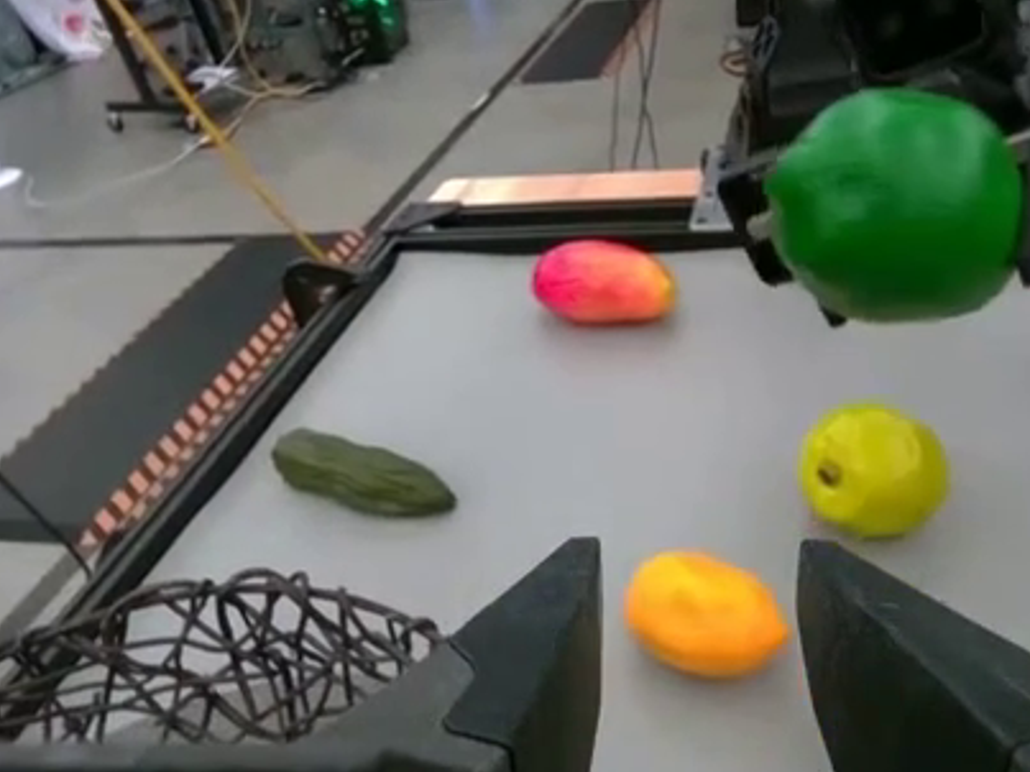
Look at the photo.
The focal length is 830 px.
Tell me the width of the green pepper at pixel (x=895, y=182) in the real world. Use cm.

About 7.0cm.

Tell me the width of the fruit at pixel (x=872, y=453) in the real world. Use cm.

About 7.3cm.

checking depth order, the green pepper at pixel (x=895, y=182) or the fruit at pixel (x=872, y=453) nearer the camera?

The green pepper.

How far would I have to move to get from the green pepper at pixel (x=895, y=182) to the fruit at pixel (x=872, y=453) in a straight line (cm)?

About 21.0cm.

